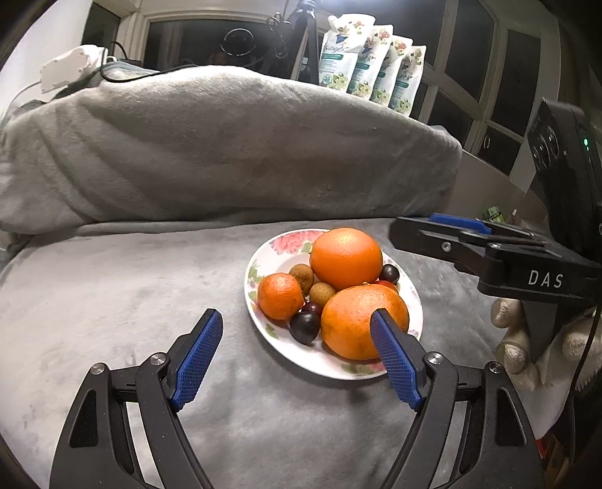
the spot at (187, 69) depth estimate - 18.1 centimeters
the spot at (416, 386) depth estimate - 6.3 centimeters
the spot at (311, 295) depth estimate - 21.8 centimeters
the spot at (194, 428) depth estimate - 11.5 centimeters
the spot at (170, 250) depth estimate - 24.3 centimeters
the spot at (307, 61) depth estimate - 28.0 centimeters
